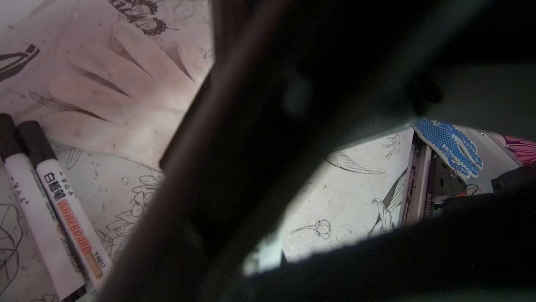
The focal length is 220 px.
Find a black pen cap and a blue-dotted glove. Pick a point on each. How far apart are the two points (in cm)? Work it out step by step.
Black pen cap: pixel (30, 134), depth: about 16.7 cm
Blue-dotted glove: pixel (455, 148), depth: about 39.6 cm
Difference across the image: about 54.1 cm
Depth difference = 39.6 - 16.7 = 22.9 cm
Straight-line distance = sqrt(difference across the image^2 + depth difference^2) = sqrt(54.1^2 + 22.9^2) = 58.7 cm
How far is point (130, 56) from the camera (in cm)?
23.1
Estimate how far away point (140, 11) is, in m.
0.256
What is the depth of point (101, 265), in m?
0.157
